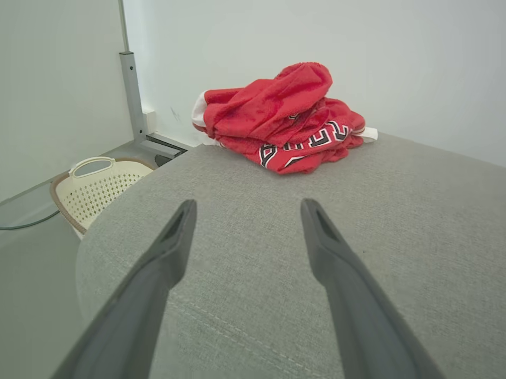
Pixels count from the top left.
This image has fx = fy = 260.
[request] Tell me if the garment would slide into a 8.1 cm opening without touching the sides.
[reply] No
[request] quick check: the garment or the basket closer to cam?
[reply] The garment
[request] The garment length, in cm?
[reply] 19.4 cm
